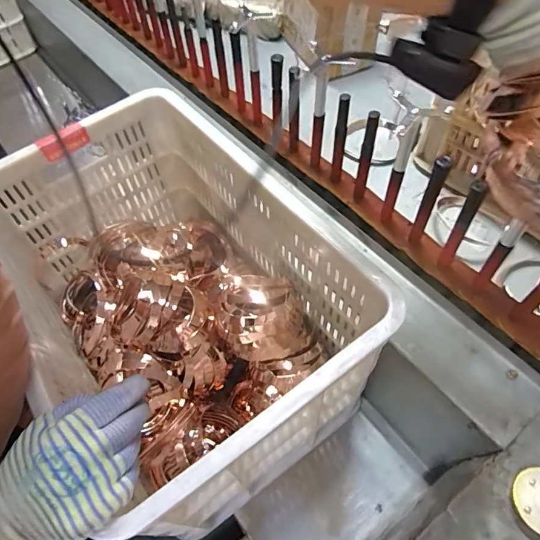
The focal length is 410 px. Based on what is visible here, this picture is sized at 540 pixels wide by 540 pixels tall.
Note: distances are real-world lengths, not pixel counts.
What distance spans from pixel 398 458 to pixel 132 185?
0.611 meters

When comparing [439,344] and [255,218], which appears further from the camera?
[255,218]

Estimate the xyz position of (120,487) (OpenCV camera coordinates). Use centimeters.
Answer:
(-11.9, 17.3, 30.5)

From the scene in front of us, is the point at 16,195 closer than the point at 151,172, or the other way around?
the point at 16,195

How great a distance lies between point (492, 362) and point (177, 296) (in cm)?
41.0

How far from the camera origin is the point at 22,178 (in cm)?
57.7

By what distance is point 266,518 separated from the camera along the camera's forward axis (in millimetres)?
553

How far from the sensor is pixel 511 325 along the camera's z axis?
49.9 cm

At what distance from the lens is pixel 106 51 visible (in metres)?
0.995

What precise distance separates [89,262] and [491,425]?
66.9 centimetres

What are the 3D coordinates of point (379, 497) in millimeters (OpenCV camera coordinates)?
(154, 323, 564)

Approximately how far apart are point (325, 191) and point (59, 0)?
948 millimetres

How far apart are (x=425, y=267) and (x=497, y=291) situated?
0.088m

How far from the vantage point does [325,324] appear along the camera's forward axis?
593 mm

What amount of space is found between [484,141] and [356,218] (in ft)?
0.638

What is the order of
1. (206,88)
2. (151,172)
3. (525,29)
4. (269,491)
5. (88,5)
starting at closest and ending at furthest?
(525,29)
(269,491)
(151,172)
(206,88)
(88,5)

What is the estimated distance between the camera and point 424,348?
50.9cm

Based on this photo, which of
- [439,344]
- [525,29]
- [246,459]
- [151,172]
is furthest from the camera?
[151,172]

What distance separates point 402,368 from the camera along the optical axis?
0.518 metres

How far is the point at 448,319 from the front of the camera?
527 millimetres

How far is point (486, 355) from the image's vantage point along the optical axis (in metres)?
0.499

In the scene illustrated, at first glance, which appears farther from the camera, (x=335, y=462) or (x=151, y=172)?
(x=151, y=172)

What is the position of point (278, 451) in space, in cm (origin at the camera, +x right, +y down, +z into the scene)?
(1.1, 23.1, 50.0)
